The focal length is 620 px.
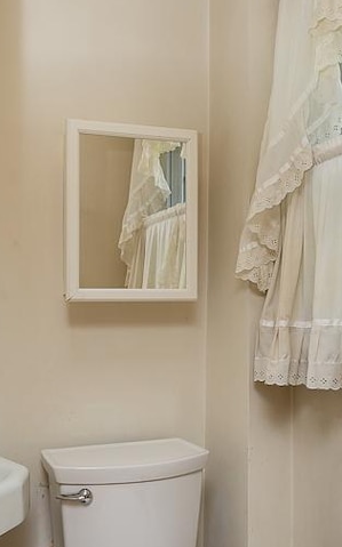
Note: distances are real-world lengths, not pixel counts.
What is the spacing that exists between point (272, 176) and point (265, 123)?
191 mm

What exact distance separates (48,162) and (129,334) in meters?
0.52

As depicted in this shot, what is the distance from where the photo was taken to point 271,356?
1.58 m

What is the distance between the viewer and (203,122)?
1960mm

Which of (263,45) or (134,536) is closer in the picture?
(134,536)

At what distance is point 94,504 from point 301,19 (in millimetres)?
1265

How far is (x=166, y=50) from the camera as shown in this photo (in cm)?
192

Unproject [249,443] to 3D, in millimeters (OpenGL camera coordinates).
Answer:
(215, -465, -1644)

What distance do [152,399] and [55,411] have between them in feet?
0.97

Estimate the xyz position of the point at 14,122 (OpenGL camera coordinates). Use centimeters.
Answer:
(-42, 40, -171)

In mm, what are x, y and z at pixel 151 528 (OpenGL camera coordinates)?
(-47, -647, -1487)

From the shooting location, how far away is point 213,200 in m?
1.90

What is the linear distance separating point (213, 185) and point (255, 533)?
101cm

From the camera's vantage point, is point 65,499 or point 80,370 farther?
point 80,370

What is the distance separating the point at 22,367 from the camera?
1.65 metres

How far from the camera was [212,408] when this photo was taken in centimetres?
182

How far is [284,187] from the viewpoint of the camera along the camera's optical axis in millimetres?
1556

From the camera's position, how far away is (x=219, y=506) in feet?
5.75

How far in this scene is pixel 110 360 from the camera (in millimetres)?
1752

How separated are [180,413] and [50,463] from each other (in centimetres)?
48

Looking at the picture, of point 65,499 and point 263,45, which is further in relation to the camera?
point 263,45
